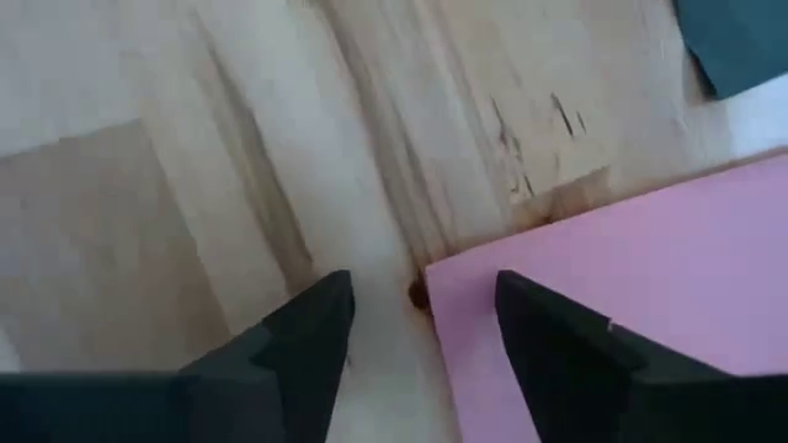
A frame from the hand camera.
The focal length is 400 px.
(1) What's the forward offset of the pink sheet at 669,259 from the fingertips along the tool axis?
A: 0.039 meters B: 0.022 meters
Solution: B
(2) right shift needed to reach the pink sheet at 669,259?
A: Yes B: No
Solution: A
